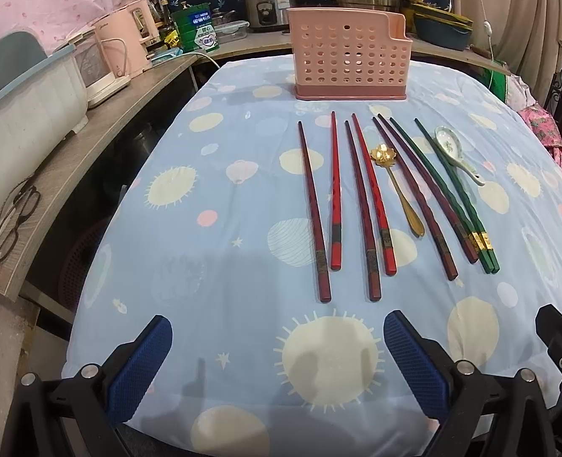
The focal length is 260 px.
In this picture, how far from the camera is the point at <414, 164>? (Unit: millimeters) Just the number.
249

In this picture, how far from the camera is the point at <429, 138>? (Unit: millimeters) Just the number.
274

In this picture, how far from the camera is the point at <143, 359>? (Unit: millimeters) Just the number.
77

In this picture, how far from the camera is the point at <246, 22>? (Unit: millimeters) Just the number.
728

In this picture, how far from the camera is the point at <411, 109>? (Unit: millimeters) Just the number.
328

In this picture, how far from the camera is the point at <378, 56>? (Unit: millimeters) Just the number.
297

